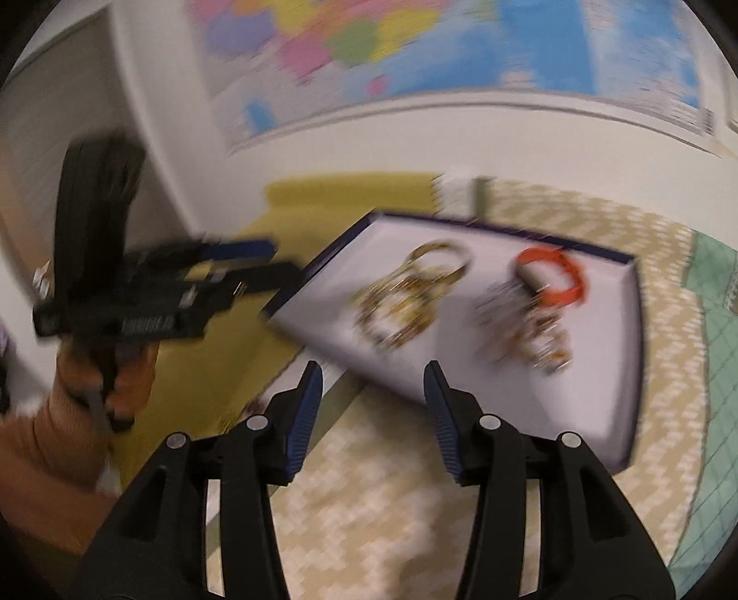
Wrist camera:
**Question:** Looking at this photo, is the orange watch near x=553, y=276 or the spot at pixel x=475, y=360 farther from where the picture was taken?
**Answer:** the orange watch near x=553, y=276

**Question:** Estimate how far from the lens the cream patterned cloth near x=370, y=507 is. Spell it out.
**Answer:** thirteen centimetres

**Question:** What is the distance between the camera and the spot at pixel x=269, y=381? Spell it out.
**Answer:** twenty-two centimetres

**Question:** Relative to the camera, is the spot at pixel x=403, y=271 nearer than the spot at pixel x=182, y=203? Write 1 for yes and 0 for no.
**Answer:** 1

